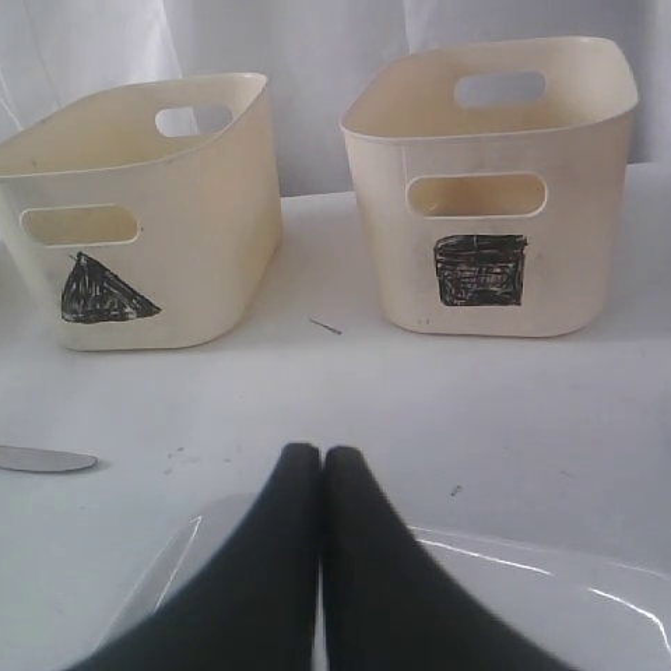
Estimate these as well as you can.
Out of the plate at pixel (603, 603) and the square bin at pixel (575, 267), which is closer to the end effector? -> The plate.
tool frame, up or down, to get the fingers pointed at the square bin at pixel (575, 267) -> Down.
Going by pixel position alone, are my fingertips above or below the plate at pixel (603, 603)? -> Above.
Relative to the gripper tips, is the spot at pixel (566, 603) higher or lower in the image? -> Lower.
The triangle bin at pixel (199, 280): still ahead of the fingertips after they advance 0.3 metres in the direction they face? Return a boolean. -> True
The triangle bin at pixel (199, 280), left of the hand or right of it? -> Left.
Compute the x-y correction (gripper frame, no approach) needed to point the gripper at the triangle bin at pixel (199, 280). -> 0.087 metres to the left and 0.085 metres down.
